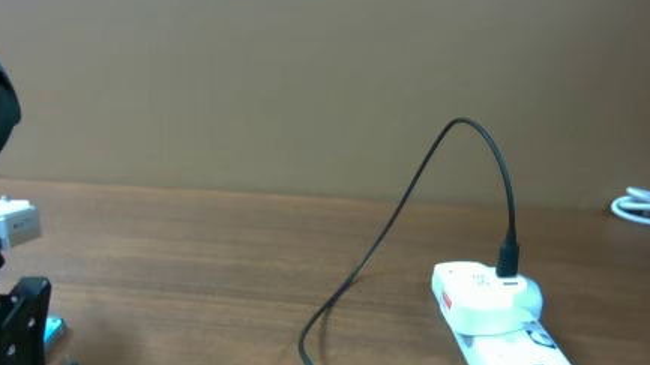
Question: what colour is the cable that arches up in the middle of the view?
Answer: the arching cable is black.

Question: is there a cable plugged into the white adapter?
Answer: yes, a cable is plugged into the white adapter.

Question: Depth to the point at (403,314), please. (in metres)
Answer: 0.415 m

Question: I need to know if the spot at (505,344) is closer than 0.4 m to the camera. Yes or no?
Answer: yes

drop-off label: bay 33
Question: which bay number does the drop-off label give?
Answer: the label says bay 33.

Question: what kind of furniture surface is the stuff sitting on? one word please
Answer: table

Question: What is the direct line distance between the point at (66,287) and the spot at (505,344), in metres?
Answer: 0.382 m

